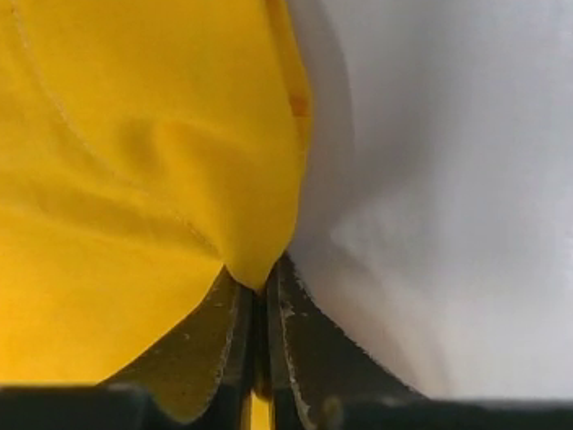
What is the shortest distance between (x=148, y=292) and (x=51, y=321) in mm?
35

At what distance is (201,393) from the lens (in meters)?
0.074

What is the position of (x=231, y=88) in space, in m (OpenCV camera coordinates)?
(-0.010, -0.023, 0.116)

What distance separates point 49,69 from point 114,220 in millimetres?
38

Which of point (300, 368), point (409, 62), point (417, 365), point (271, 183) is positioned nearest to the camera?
point (300, 368)

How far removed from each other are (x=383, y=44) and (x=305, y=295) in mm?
46

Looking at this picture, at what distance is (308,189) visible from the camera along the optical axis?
13.1 cm

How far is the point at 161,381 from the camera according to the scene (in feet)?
0.256

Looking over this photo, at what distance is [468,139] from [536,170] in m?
0.014

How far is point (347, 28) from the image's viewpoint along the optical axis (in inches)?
4.09

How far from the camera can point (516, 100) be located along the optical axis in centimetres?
10.7

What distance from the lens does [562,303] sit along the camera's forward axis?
0.452 ft

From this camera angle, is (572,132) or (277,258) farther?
(277,258)

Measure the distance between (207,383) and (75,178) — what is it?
0.076m

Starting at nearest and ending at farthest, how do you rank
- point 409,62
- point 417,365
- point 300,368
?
1. point 300,368
2. point 409,62
3. point 417,365

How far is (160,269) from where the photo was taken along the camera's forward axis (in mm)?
154

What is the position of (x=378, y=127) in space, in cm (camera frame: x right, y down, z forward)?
(1.7, -1.6, 11.6)

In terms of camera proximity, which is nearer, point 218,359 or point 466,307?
point 218,359

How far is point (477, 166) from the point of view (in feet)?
0.386

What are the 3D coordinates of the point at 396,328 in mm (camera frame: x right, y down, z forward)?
(26, 27, 155)

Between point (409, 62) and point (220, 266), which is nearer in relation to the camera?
point (409, 62)

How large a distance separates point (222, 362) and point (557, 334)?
3.58 inches

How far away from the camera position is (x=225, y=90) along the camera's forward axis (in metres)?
0.116
